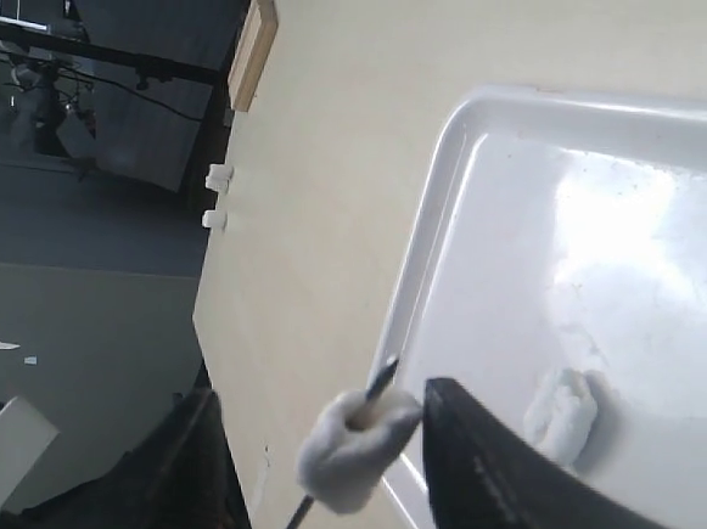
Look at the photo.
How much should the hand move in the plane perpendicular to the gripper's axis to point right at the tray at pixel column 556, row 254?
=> Right by 8.6 centimetres, up by 0.2 centimetres.
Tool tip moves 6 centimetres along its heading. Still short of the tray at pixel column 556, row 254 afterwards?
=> Yes.
